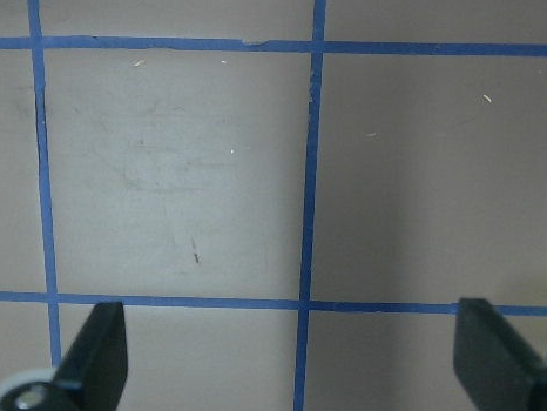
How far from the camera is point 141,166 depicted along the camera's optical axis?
486 millimetres

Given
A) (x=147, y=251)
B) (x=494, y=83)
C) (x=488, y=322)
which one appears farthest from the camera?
(x=147, y=251)

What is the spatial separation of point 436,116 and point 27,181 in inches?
14.47

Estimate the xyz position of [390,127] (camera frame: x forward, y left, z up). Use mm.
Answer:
(480, -101, 68)

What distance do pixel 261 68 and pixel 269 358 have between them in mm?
277

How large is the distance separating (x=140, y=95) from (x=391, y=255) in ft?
0.881

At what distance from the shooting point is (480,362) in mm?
132

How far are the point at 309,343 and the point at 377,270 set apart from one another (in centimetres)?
9.8

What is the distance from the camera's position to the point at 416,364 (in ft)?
1.795

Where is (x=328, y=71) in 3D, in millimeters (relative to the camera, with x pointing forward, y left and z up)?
(465, -46, 115)

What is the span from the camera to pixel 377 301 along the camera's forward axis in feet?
1.729

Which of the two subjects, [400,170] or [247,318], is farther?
[247,318]

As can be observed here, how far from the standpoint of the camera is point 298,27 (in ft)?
1.491

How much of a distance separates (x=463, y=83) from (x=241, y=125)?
193 millimetres

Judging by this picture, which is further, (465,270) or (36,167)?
(465,270)

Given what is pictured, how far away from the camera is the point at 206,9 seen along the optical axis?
1.473 ft

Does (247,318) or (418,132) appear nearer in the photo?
(418,132)

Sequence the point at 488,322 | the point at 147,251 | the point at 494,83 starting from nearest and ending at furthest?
the point at 488,322, the point at 494,83, the point at 147,251

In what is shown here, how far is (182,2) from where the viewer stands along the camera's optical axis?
44.7cm

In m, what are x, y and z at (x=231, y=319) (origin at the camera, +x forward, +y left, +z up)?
(0.530, 0.040, -0.109)

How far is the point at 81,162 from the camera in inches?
19.05

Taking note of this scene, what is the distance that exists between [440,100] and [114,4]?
11.36 inches

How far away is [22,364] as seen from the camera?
0.541 metres
